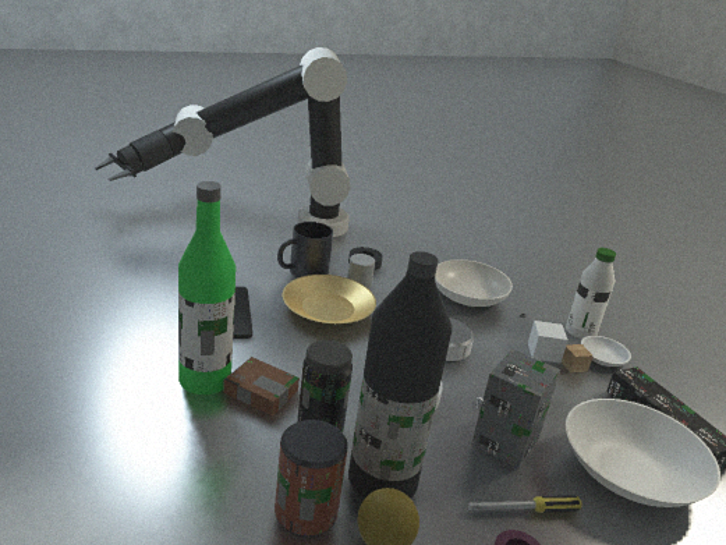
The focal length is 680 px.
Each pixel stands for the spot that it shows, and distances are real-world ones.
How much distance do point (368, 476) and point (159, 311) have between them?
1.621 ft

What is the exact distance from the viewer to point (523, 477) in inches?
35.20

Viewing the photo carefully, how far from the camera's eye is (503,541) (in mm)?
775

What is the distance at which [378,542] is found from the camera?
28.67 inches

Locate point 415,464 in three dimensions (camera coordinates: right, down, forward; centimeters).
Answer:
(6.1, 22.5, 80.5)

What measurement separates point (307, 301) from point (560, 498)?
0.533 m

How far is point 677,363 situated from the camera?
1.183 meters

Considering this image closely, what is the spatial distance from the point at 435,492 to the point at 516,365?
193 mm

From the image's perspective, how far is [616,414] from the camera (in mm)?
987

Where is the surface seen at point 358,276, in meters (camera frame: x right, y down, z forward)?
(-0.009, 0.008, 1.240)

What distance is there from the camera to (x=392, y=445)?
77.6 centimetres

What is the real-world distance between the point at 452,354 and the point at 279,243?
47.5 centimetres

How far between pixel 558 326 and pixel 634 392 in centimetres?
16.2

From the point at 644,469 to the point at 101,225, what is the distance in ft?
3.501

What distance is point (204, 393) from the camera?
948mm

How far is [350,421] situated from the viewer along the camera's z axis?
3.089ft

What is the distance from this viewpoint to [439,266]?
1.311 m

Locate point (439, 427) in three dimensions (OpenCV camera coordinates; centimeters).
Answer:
(10.5, 21.5, 95.7)
